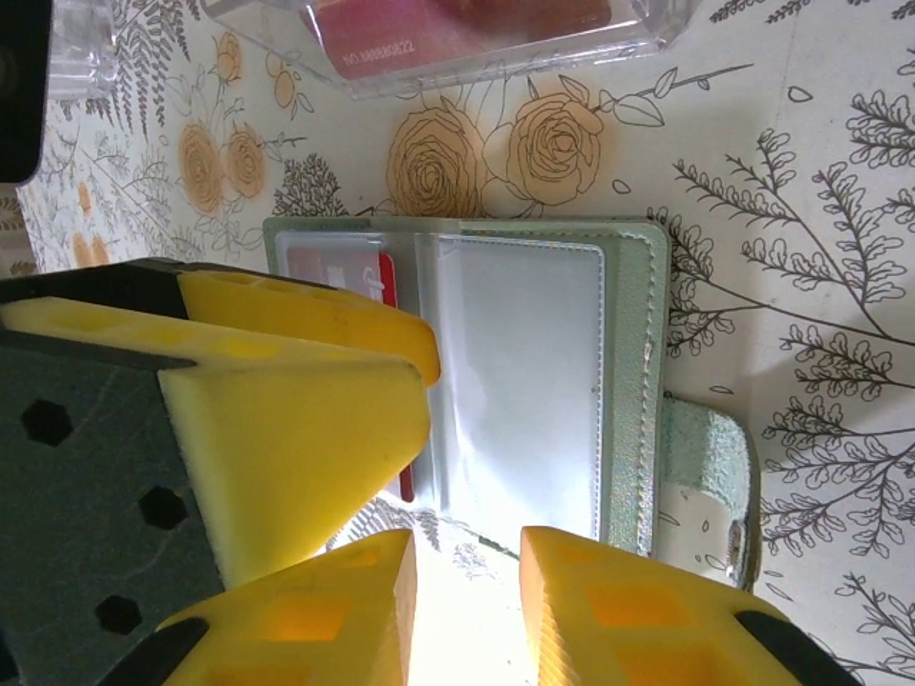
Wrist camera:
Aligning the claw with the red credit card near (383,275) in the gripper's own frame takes 2.4 centimeters left and 1.8 centimeters up.
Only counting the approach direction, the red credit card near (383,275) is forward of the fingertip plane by 9.4 centimeters.
